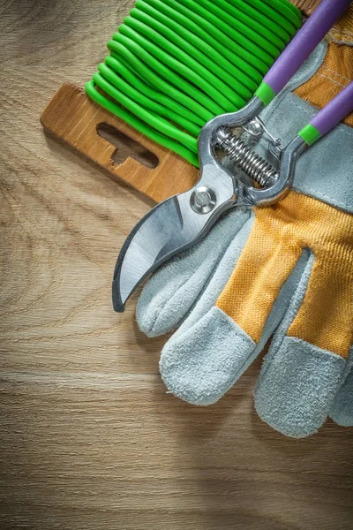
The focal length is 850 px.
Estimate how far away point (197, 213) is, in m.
0.403
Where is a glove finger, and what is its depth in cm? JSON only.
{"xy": [297, 373], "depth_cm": 40.0}
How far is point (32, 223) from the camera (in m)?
0.432
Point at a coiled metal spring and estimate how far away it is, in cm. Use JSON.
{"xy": [245, 157], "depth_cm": 40.1}
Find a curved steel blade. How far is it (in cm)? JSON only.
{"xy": [168, 233], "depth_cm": 40.3}
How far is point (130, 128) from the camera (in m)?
0.429
